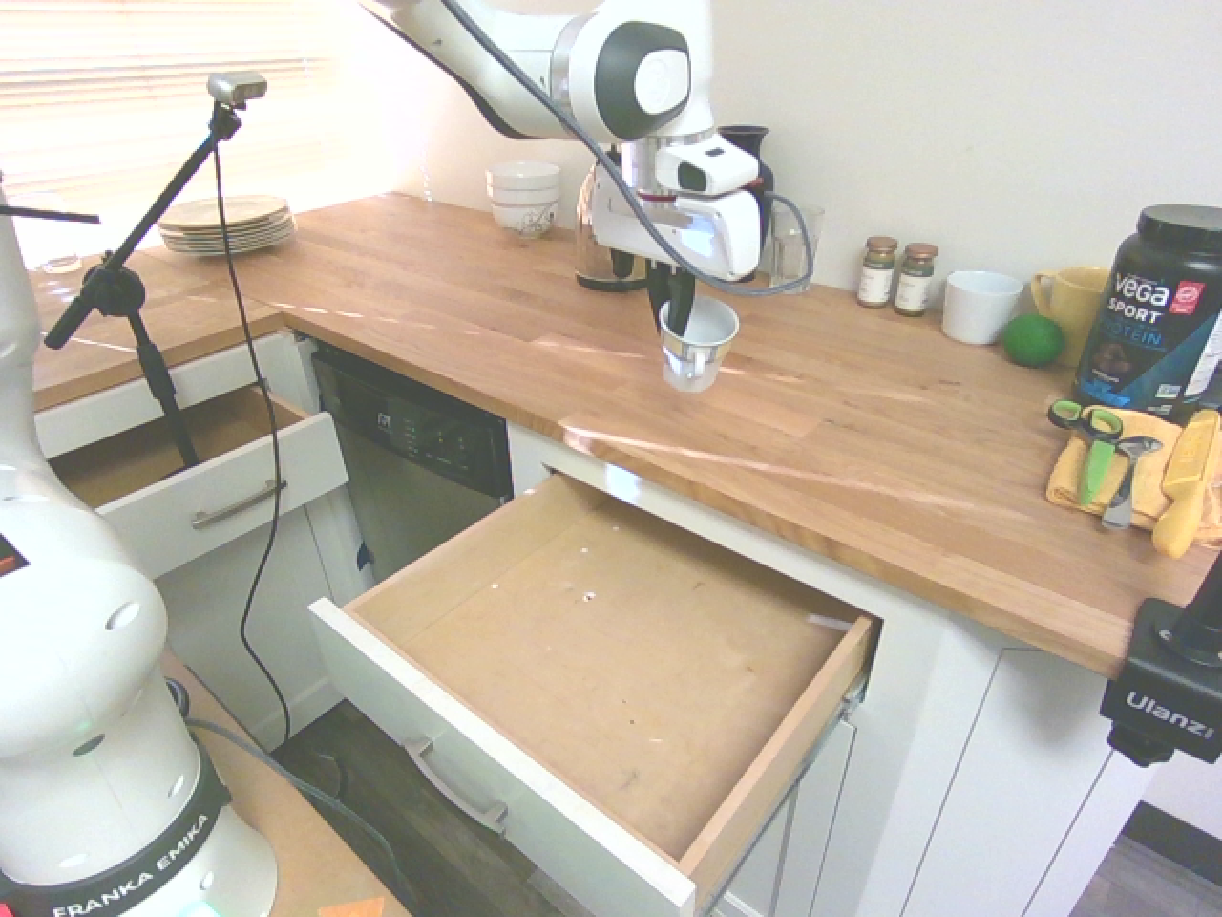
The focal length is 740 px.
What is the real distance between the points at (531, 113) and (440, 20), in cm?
10.0
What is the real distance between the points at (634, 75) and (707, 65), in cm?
11.4
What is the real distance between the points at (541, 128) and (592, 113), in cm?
6.9
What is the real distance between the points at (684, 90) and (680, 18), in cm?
5.7
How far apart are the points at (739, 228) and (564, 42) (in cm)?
21.3
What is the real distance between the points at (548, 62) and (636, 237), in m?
0.212
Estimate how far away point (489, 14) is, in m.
0.598
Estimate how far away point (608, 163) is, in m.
0.773
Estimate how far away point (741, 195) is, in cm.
67.2
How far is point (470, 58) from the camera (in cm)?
59.3
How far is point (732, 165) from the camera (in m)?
0.658
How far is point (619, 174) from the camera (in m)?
0.754
